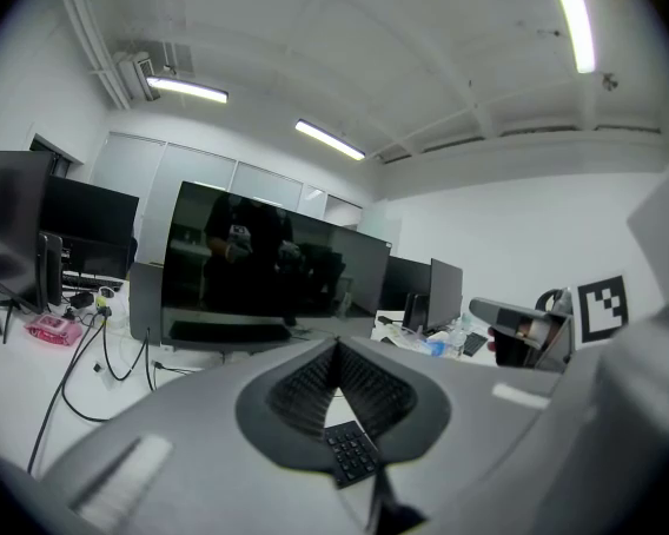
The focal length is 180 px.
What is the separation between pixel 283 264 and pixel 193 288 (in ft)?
0.68

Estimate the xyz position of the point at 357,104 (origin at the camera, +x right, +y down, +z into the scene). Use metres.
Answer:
(0.358, -2.395, 1.992)

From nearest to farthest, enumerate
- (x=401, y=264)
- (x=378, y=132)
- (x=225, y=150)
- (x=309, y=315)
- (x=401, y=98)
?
1. (x=309, y=315)
2. (x=401, y=264)
3. (x=401, y=98)
4. (x=225, y=150)
5. (x=378, y=132)

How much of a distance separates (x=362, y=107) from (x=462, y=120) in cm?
156.5

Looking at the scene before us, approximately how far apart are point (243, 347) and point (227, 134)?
3154 mm

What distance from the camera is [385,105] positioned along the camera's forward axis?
202.9 cm

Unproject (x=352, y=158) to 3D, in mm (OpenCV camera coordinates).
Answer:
(389, -2245, 3254)

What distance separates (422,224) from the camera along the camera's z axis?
2701 millimetres

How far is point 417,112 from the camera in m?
1.99

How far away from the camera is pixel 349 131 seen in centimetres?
259.8

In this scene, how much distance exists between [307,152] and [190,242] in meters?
3.19

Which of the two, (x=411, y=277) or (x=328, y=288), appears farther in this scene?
(x=411, y=277)

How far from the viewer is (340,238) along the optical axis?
482 mm

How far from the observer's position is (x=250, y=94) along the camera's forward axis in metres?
2.01

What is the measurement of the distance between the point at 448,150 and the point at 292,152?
105.27 inches

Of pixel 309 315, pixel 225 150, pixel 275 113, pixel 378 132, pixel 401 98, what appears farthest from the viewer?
pixel 378 132

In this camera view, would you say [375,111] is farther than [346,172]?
No

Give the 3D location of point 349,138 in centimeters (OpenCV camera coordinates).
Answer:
(31.2, -259.5, 303.8)

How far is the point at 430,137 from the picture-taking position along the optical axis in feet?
8.03

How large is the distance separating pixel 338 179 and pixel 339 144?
97.3cm

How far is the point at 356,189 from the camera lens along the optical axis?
3.42 m

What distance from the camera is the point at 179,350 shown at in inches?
15.98

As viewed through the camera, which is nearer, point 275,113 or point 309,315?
point 309,315
